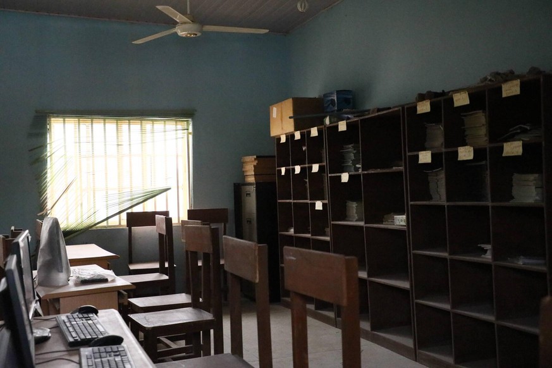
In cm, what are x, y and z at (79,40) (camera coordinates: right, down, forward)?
(-210, -153, 586)

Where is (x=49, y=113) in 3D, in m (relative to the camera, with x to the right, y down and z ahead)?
(-2.36, -0.73, 5.71)

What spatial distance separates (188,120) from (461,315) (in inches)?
156

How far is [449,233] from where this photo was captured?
3416 mm

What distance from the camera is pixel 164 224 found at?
4480 millimetres

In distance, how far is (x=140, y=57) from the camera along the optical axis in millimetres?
6082

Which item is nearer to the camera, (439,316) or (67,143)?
(439,316)

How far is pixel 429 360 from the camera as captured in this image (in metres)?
3.58

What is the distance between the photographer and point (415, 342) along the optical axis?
3.70 m

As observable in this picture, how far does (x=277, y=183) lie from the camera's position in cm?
573

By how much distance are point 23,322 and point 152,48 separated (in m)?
5.26

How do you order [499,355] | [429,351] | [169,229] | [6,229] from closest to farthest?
[499,355], [429,351], [169,229], [6,229]

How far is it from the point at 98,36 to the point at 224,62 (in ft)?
4.65

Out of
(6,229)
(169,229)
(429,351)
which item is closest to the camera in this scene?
(429,351)

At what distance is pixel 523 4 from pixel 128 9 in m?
3.85

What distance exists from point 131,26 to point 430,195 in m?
3.93

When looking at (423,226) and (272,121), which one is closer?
(423,226)

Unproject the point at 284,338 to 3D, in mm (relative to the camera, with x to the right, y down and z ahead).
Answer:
(73, 1270, 4504)

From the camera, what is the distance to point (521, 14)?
3477 millimetres

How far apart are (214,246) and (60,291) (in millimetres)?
865

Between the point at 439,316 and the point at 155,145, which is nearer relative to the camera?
the point at 439,316

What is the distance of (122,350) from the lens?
175 centimetres

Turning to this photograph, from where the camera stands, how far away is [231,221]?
21.2 feet
